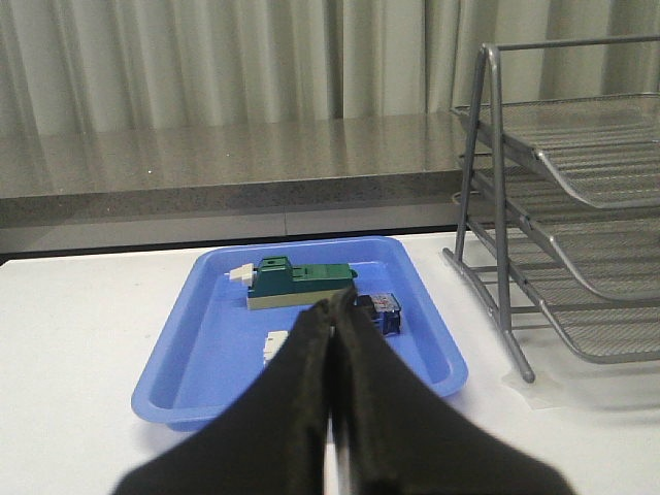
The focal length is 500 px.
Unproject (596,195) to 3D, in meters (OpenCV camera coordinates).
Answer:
(0.204, -0.022, 0.391)

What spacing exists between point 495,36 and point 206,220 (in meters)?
0.905

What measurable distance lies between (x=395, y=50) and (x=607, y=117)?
2.134 ft

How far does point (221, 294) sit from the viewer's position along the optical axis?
0.600 meters

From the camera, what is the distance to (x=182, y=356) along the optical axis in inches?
18.41

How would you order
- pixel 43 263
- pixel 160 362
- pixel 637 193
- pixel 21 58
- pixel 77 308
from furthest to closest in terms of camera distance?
pixel 21 58 → pixel 43 263 → pixel 77 308 → pixel 160 362 → pixel 637 193

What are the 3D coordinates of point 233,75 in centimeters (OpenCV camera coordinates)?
(-24.1, -36.9, 125.8)

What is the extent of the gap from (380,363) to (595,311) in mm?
492

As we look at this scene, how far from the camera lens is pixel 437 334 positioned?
0.446 m

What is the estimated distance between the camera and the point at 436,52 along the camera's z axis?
4.005 feet

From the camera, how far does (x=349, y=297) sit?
4.92 inches

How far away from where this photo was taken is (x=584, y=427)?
1.227ft

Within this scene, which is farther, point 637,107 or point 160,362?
point 637,107

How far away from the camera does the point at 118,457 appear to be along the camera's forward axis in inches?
14.80

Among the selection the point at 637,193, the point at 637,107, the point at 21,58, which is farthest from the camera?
the point at 21,58

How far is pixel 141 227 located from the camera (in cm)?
75.0

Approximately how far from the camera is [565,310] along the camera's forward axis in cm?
49.9

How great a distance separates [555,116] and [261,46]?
2.505 feet

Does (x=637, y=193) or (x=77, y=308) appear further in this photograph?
(x=77, y=308)

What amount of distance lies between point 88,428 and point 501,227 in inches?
15.20

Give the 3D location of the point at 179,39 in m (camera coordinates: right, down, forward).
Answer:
(-0.367, -0.450, 1.240)

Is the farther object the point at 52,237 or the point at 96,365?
the point at 52,237

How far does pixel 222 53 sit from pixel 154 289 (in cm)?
76.8
